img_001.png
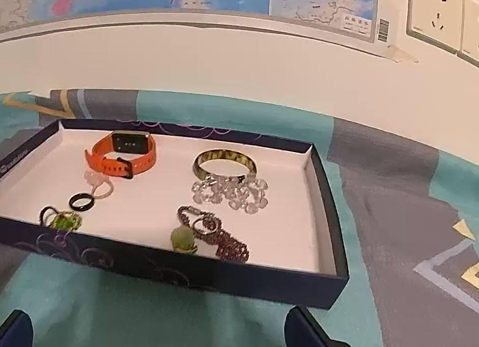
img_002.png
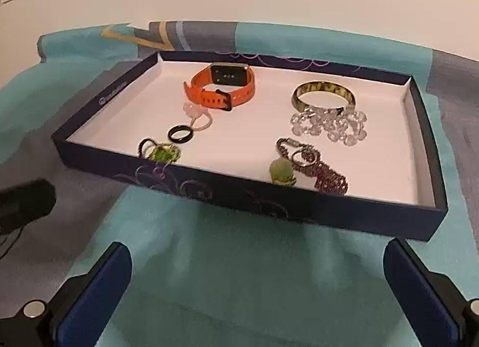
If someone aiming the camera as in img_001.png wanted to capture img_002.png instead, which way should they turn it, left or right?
left
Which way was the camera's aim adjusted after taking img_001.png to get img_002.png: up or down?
down
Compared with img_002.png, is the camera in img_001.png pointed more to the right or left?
right
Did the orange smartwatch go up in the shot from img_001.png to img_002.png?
yes
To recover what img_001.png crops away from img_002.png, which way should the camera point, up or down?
down
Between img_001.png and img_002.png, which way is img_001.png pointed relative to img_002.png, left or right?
right
